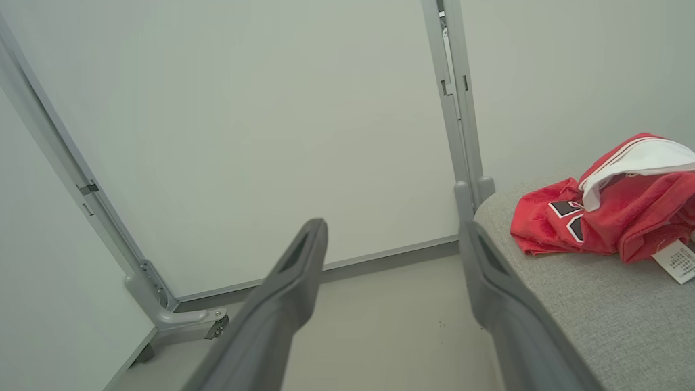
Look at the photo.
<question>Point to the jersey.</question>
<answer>(625, 210)</answer>
